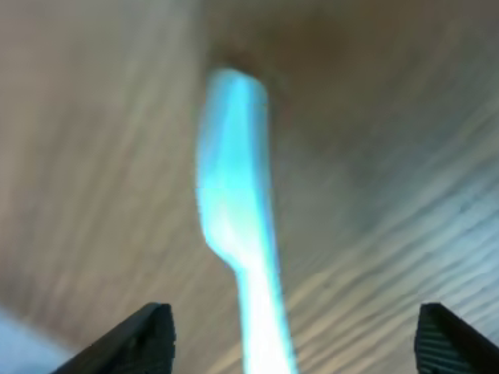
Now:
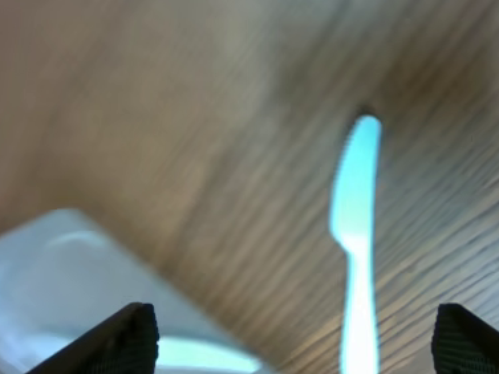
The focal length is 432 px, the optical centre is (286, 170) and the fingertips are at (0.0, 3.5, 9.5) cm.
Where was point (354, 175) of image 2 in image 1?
[234, 163]
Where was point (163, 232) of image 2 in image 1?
out of view
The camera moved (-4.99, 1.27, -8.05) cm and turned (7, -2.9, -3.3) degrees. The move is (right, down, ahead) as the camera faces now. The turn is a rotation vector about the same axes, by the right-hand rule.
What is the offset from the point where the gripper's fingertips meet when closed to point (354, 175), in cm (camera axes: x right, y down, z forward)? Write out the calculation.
In image 1: (234, 163)
Lens distortion: small
Corrected for the turn = (234, 163) rotated by (-7, 2.9, 3.3) degrees = (255, 213)
Disparity in x = 255 - 354 = -99 px
Pixels from centre = 255 - 286 = -31 px
Depth = (focal length * move right - pixels from centre * move ahead) / disparity = (432 * (-4.99) - (-31) * (-8.05)) / (-99) = (-2155.68 - 249.55) / (-99) = -2405.23 / (-99) = 24.3 cm
Right of the camera = (x - centre x) * depth / focal length = (354 - 286) * 24.3 / 432 = 3.8 cm
Down from the camera = (y - centre y) * depth / focal length = (175 - 170) * 24.3 / 432 = 0.3 cm
Offset = (right, down, depth) - fingertips = (3.8, 0.3, 24.3) - (0.0, 3.5, 9.5) = (3.8, -3.2, 14.8) cm
If I closed now, would that point be between the fingertips? no
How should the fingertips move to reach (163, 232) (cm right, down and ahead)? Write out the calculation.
In image 1: out of view, so can't triangulate
Depth by eye: about 27.5 cm
Right of the camera = (x - centre x) * depth / focal length = (163 - 286) * 27.5 / 432 = -7.8 cm
Down from the camera = (y - centre y) * depth / focal length = (232 - 170) * 27.5 / 432 = 3.9 cm
Offset = (right, down, depth) - fingertips = (-7.8, 3.9, 27.5) - (0.0, 3.5, 9.5) = (-7.8, 0.4, 18.0) cm
If I closed now, would that point be between the fingertips? no
